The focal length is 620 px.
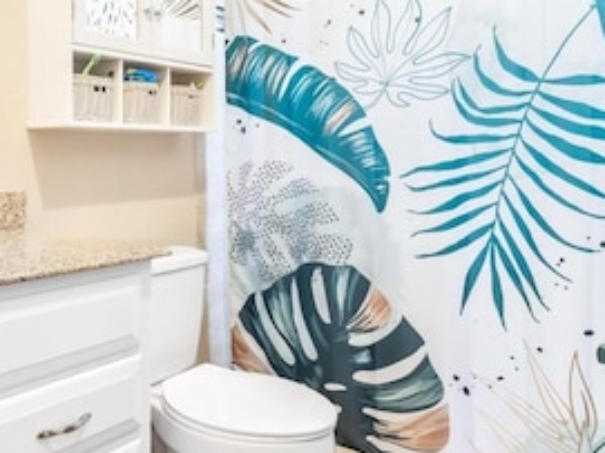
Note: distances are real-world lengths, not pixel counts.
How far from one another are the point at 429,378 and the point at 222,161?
0.99 metres

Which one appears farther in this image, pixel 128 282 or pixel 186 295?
pixel 186 295

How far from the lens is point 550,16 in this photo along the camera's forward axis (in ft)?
5.21

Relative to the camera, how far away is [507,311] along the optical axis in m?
1.75

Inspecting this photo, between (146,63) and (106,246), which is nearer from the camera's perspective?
(106,246)

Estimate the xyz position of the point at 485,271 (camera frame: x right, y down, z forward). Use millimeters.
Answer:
(491, 108, 1764)

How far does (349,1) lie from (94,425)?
1.37m

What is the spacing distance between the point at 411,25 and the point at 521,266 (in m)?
0.74

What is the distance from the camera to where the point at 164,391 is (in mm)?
1629

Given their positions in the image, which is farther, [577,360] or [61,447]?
[577,360]

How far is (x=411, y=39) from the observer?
178 centimetres

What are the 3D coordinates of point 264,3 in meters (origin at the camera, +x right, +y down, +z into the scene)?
(-0.13, -0.77, 2.02)

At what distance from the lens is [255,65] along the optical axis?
82.0 inches

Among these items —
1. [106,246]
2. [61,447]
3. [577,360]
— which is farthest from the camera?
[577,360]

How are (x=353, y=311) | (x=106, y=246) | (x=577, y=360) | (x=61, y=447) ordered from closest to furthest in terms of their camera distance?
(x=61, y=447) → (x=106, y=246) → (x=577, y=360) → (x=353, y=311)

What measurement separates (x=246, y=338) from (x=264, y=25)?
3.58 ft

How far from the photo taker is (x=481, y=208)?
1.75 meters

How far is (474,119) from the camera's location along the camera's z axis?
1.72m

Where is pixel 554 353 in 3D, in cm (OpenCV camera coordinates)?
(64, 31, 171)

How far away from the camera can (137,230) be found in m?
2.01

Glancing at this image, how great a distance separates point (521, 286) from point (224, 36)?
1259 mm

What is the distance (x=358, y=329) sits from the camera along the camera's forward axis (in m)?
2.01

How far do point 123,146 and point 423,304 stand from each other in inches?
40.8
